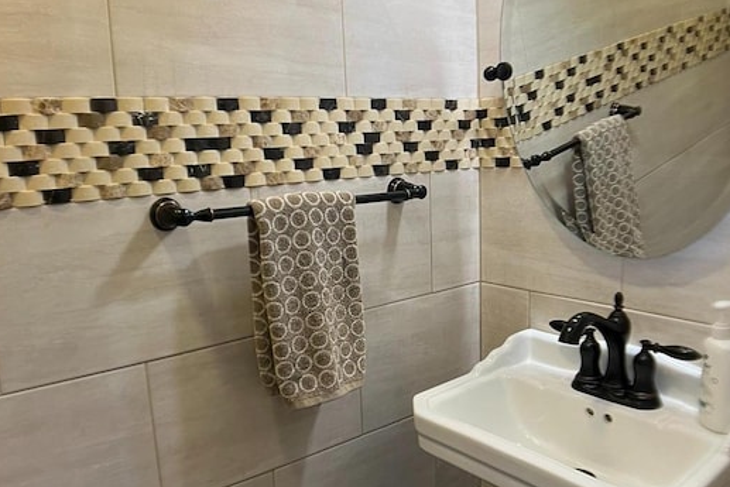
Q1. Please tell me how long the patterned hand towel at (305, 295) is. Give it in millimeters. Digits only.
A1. 300

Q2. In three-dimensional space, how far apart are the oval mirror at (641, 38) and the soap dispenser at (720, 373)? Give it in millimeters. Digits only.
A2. 484

